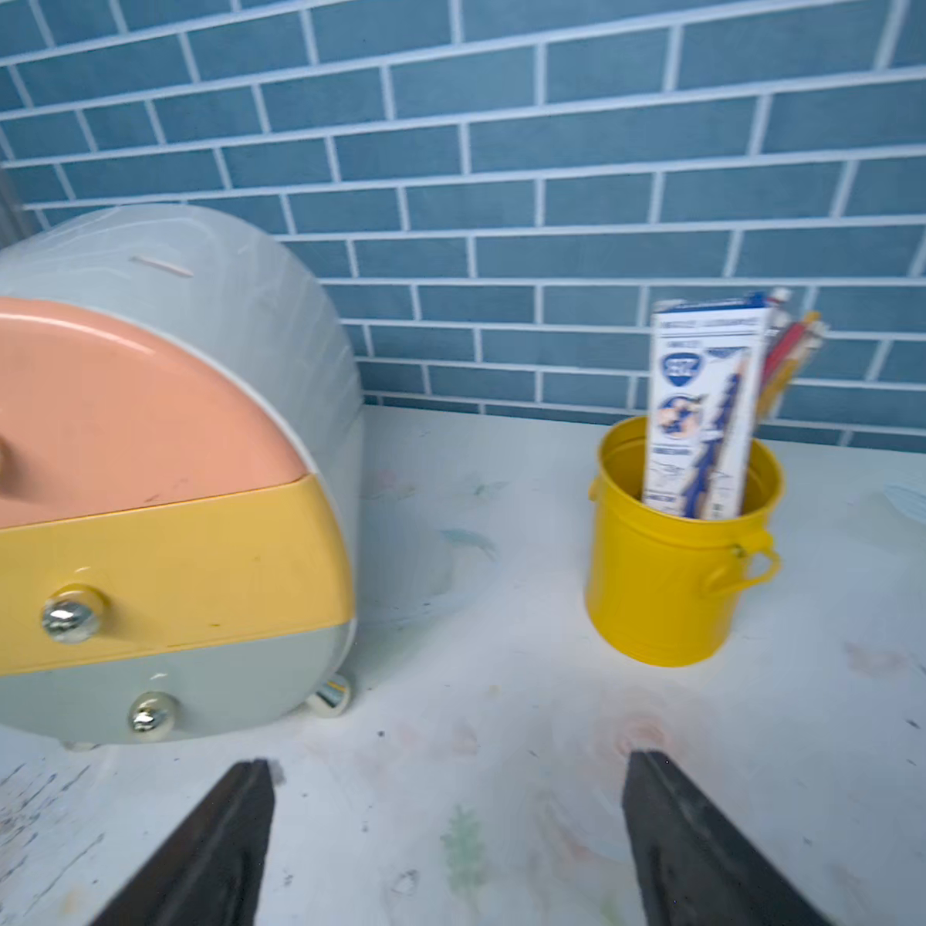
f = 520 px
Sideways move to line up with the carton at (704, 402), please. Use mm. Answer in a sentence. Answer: The lateral shift required before the jaws line up with the carton at (704, 402) is 135 mm to the right.
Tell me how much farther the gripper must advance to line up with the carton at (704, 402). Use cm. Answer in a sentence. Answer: The fingertips would draw level with the carton at (704, 402) after a forward move of 19.1 cm.
